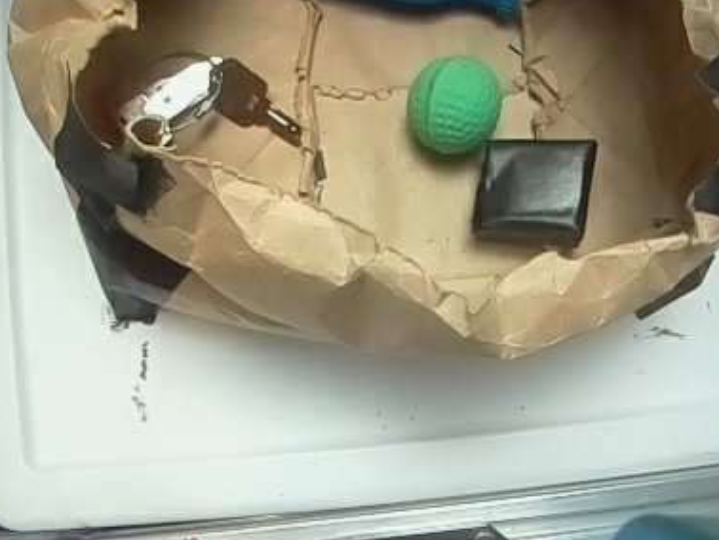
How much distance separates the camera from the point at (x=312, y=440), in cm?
28.2 cm
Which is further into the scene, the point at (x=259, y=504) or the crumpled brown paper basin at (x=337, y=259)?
the point at (x=259, y=504)
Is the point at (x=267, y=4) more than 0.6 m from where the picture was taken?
no
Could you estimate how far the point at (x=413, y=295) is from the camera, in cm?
16.2 cm
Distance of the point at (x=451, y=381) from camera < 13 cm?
no
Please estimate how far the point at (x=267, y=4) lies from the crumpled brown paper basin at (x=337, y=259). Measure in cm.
19.7 cm
